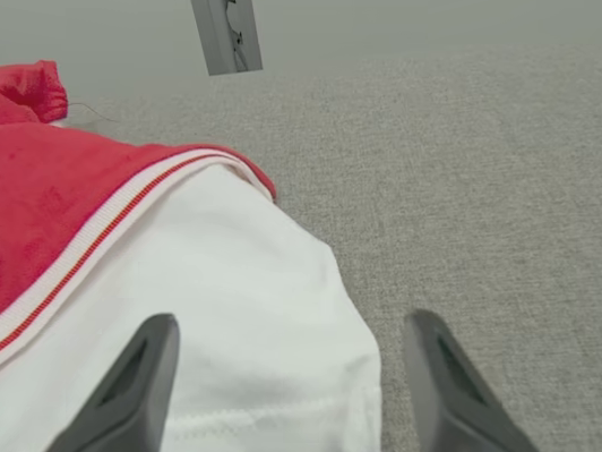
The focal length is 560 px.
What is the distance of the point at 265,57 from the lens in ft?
2.24

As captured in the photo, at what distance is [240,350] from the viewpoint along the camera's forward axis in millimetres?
147

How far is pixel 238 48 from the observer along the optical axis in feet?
2.24

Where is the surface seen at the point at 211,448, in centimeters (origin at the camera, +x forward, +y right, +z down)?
(13.9, -2.3, 5.7)

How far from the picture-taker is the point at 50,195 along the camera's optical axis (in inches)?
7.82

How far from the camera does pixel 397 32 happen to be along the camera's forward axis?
2.181ft

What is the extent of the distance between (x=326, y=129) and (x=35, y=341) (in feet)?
0.57

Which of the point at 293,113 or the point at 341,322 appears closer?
the point at 341,322

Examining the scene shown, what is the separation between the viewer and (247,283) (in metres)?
0.17

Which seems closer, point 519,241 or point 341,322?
point 341,322

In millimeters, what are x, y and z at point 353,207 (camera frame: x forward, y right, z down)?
(227, 21, -7)

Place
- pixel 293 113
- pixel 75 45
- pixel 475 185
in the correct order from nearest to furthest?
pixel 475 185, pixel 293 113, pixel 75 45

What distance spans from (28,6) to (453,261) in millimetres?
619

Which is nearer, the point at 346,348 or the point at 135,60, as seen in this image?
the point at 346,348

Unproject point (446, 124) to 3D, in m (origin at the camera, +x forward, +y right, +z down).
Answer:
(0.279, 0.070, -0.049)

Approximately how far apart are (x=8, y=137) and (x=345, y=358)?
0.17m

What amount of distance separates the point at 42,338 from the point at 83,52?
22.46 inches

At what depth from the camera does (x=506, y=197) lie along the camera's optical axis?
0.22 meters

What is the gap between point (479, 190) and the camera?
22.9 centimetres

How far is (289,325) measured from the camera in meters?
0.15

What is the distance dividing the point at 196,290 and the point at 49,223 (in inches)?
2.65

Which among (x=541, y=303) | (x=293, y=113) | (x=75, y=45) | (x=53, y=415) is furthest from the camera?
(x=75, y=45)

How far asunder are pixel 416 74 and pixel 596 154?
0.13 m
